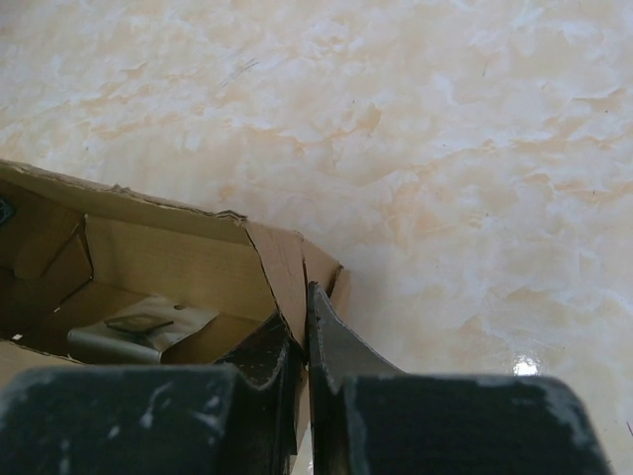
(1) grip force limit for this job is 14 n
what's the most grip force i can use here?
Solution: 14 n
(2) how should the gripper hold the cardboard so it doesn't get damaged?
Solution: gently, without crushing the wall
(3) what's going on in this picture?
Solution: a dark two-fingered gripper is closed around the edge of an open cardboard box with a pale item inside, over a cream marbled surface.
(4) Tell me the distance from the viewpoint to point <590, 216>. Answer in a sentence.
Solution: Point <590, 216> sits about 215 millimetres away.
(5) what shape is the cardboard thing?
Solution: it's boxy, with straight walls and an open top.
